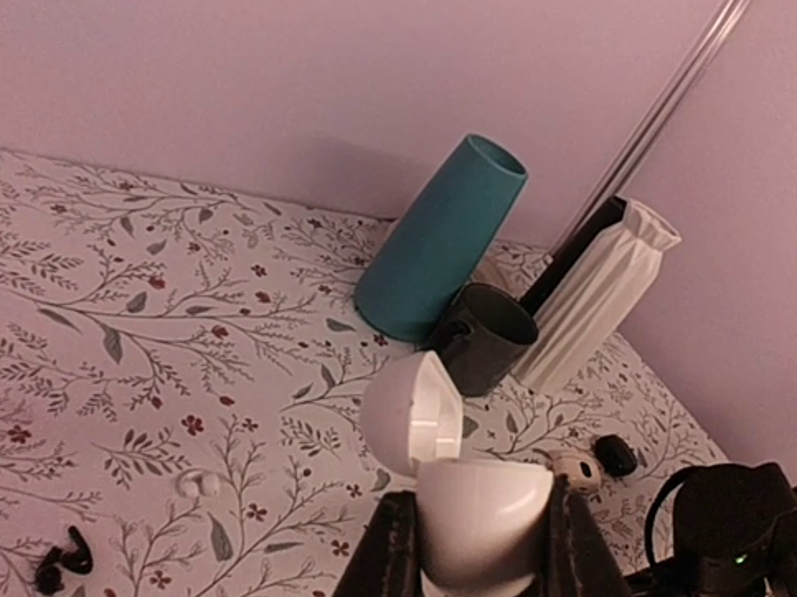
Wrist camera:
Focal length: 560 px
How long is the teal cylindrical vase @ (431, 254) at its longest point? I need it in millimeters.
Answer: 221 mm
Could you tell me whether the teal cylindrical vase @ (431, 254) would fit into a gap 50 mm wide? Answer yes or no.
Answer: no
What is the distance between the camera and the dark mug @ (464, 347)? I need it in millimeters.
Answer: 527 mm
